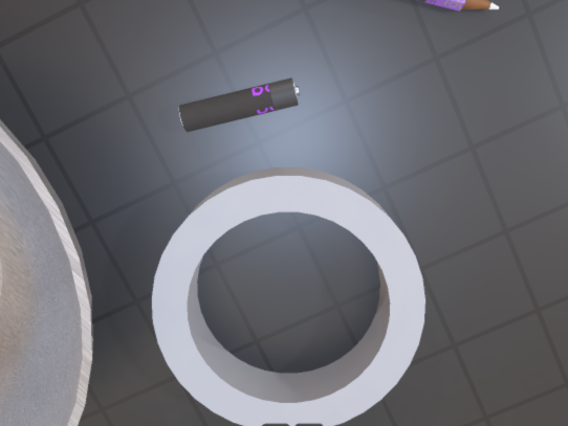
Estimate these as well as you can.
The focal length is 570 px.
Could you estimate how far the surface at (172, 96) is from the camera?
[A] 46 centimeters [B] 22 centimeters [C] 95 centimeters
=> B
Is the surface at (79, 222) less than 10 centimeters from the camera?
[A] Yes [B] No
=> B
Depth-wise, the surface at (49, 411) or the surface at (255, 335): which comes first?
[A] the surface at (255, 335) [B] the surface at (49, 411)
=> B
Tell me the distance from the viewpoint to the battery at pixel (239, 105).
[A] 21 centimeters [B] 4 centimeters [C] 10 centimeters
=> A
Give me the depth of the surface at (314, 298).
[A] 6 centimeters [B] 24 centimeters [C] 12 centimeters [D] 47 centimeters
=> B
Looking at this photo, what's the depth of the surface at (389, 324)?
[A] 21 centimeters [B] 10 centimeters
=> A
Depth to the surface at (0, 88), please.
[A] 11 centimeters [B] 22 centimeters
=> B
